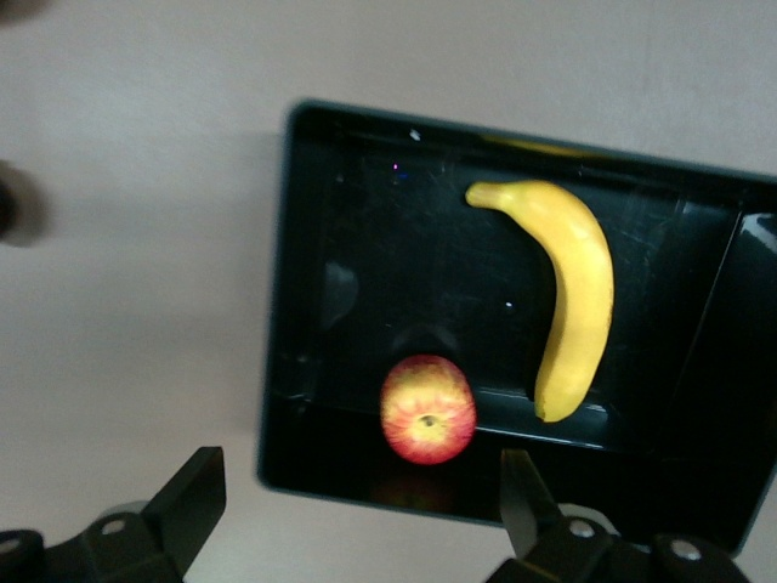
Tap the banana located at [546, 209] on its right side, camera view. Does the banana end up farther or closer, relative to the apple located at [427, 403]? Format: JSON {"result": "closer"}
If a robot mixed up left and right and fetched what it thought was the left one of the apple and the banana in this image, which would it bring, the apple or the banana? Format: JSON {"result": "the banana"}
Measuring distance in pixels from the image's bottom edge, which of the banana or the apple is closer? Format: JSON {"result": "the apple"}
